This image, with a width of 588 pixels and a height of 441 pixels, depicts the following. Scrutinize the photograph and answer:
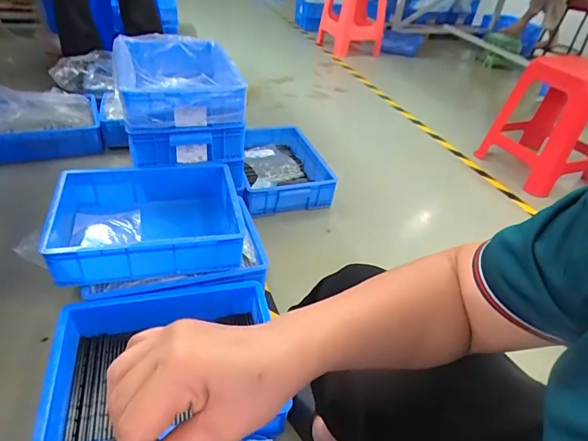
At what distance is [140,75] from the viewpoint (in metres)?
1.335

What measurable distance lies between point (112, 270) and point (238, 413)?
0.739m

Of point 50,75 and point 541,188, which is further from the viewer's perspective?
point 50,75

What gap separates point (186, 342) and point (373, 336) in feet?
0.482

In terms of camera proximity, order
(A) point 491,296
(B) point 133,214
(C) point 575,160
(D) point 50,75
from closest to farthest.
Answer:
(A) point 491,296 → (B) point 133,214 → (C) point 575,160 → (D) point 50,75

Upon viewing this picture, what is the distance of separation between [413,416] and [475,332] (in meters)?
0.118

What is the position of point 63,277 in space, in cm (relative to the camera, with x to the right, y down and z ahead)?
(-48.4, 12.0, 84.1)

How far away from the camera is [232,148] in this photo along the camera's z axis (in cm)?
116.9

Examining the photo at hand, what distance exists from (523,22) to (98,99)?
7.362 ft

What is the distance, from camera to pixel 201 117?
1093 mm

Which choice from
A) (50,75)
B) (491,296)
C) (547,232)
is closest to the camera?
(547,232)

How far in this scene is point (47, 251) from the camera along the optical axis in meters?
0.788

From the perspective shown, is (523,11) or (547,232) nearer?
(547,232)

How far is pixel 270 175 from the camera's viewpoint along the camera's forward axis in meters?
1.483

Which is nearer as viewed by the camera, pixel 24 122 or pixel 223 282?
pixel 223 282

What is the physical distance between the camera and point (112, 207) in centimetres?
110.6

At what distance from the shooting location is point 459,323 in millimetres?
334

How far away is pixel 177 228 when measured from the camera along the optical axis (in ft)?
3.481

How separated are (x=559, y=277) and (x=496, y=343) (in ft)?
0.369

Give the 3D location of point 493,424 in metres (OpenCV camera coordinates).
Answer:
(0.188, 0.193, 0.378)

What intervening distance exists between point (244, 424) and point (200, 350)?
4.8 centimetres

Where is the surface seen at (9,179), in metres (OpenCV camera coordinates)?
(-1.025, -0.148, 1.439)

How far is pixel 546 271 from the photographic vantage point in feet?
0.875
